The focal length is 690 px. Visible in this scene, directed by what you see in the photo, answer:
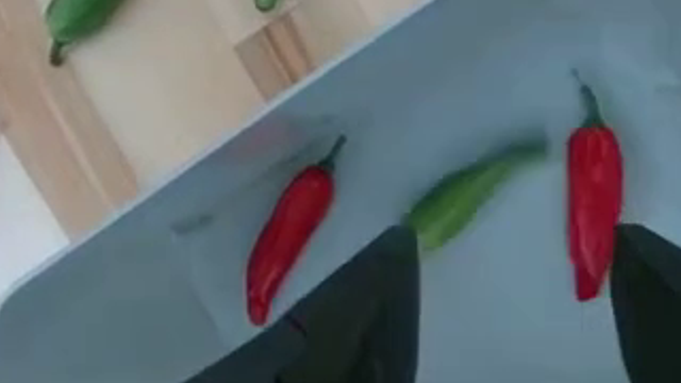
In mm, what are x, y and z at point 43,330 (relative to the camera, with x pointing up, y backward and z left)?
(-33, -183, 71)

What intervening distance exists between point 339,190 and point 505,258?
0.06m

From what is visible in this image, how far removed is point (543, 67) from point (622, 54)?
24mm

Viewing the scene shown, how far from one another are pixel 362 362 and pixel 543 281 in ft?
0.52

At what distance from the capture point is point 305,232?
223mm

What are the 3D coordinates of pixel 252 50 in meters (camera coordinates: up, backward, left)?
(0.046, -0.229, 0.028)

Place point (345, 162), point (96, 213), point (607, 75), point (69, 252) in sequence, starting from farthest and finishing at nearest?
point (96, 213) → point (345, 162) → point (607, 75) → point (69, 252)

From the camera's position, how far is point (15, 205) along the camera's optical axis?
266 mm

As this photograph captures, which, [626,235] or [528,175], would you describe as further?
[528,175]

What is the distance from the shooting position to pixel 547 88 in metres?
0.20

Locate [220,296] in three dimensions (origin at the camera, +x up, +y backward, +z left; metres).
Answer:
(-0.035, -0.246, 0.039)

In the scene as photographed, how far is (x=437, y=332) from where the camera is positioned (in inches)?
8.96

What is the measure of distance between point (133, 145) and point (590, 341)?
16.5cm

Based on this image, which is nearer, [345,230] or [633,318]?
[633,318]

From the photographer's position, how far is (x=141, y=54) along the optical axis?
24.0 cm

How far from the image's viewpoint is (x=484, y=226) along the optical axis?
0.22m

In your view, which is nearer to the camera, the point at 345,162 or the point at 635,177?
the point at 635,177

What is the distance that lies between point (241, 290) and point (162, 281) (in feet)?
0.08

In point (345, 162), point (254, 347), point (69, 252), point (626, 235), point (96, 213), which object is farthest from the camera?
point (96, 213)

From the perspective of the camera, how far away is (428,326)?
22.8 cm

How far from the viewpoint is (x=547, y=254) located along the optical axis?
212 mm

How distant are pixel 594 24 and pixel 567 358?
0.347ft

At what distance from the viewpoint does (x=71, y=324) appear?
0.19 metres
